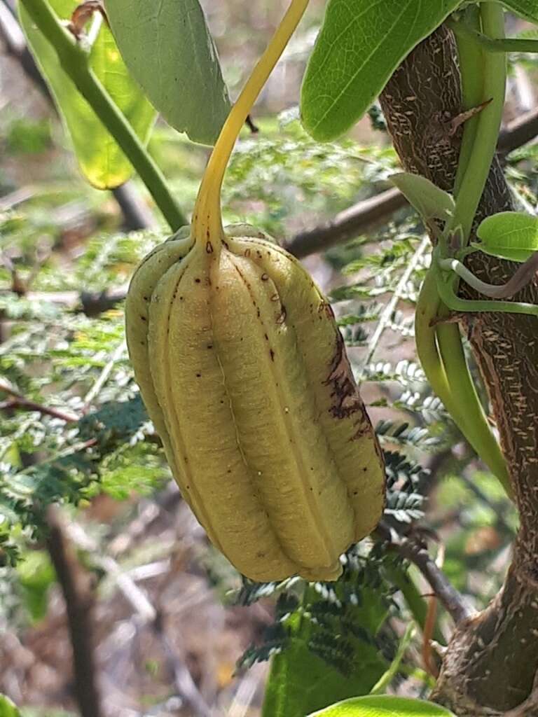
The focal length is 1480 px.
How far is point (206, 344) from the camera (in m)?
0.236
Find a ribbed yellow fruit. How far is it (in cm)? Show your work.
Location: (256, 405)
Opposite edges: (186, 241), (327, 579)
Size in pixels = sqrt((327 - 186)^2 + (579 - 241)^2) = 366 px
Actual size: about 6.0 cm
Distance from the camera = focal length * actual size / size in pixels = 1480 * 6.0 / 366 = 24.3 cm
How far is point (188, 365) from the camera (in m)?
0.236
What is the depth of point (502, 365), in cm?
25.9
